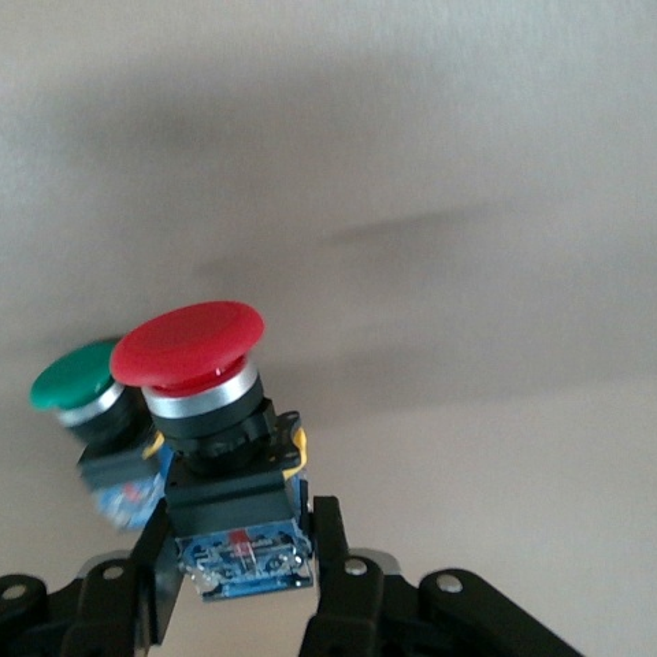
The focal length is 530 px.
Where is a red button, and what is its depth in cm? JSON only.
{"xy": [192, 348], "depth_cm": 13.2}
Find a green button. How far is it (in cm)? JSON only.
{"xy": [77, 377], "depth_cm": 20.9}
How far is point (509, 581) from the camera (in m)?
0.261
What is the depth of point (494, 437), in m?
0.226
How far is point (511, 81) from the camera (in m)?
0.166
